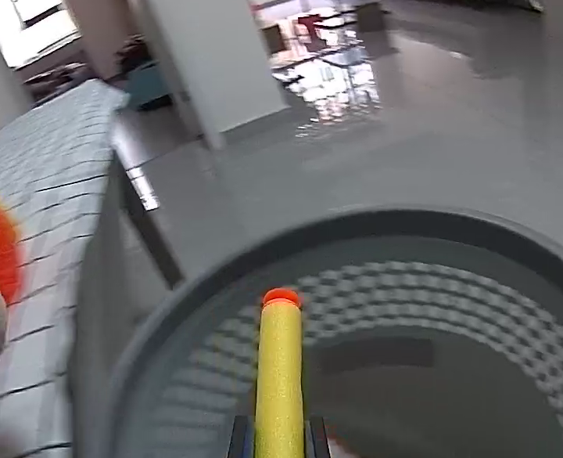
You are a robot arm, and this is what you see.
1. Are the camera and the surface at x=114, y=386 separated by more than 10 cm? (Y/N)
Y
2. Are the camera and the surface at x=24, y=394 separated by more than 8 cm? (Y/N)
Y
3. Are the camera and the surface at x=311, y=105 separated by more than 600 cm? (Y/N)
N
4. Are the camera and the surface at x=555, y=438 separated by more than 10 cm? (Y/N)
Y
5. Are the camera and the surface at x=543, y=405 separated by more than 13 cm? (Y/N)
Y
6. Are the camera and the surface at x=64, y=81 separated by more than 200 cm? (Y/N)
Y
